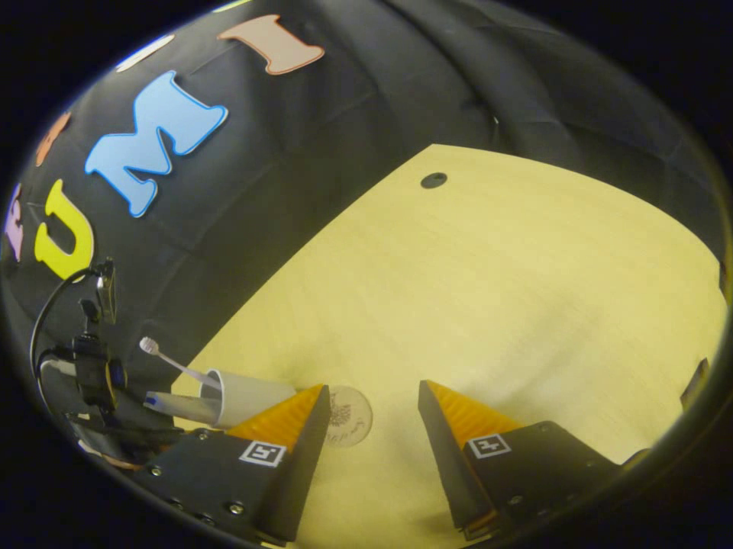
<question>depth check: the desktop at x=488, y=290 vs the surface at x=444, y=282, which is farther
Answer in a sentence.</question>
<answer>Of the desktop at x=488, y=290 and the surface at x=444, y=282, the one with the larger depth is the surface at x=444, y=282.</answer>
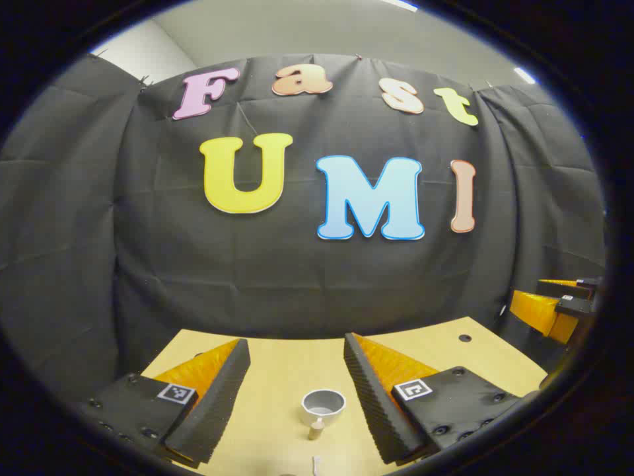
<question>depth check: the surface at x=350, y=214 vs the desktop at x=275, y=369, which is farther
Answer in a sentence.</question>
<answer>Of the surface at x=350, y=214 and the desktop at x=275, y=369, the one with the larger depth is the surface at x=350, y=214.</answer>
